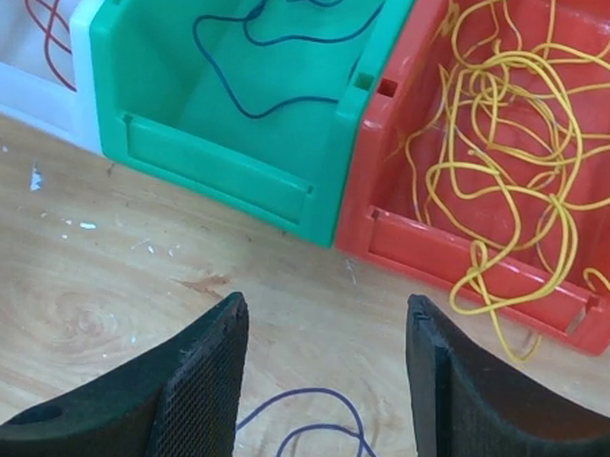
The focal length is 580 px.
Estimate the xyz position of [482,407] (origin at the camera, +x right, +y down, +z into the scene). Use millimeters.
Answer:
(24, 24, 75)

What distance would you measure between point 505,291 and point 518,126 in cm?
9.0

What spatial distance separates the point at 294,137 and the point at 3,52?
0.181m

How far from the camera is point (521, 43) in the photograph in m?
0.281

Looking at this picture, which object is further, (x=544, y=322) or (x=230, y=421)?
(x=544, y=322)

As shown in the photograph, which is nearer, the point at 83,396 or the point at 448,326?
the point at 83,396

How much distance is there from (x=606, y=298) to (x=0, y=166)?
312 mm

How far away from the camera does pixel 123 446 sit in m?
0.070

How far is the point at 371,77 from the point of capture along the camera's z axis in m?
0.219

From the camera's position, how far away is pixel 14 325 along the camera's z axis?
12.09 inches

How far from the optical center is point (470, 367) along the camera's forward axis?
93mm

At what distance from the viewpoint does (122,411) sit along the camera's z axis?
0.249 ft

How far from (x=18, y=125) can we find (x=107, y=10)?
12.4 centimetres

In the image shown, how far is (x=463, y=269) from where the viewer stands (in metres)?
0.232

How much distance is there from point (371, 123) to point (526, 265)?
0.083m

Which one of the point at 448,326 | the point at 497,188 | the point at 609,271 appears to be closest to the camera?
the point at 448,326

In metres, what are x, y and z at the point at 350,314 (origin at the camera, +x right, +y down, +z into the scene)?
(0.023, 0.041, 0.277)

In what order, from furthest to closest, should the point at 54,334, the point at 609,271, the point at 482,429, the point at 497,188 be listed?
the point at 54,334, the point at 497,188, the point at 609,271, the point at 482,429

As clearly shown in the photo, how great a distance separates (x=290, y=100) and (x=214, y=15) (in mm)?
59

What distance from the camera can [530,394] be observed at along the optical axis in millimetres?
82

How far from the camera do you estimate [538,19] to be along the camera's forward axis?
28.7 centimetres

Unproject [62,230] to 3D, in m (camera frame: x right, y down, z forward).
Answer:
(-0.126, 0.001, 0.316)

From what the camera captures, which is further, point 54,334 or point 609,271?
point 54,334
